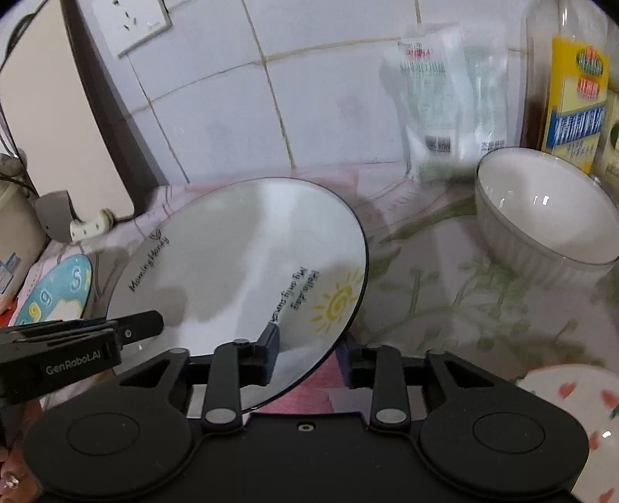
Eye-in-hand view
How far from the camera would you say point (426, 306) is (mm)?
170 millimeters
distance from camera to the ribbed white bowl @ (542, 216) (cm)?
16.6 centimeters
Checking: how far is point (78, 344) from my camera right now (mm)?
99 millimeters
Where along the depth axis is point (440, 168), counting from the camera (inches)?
8.8 inches
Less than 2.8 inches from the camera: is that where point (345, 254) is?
no
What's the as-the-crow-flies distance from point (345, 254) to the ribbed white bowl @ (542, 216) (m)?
0.165 meters
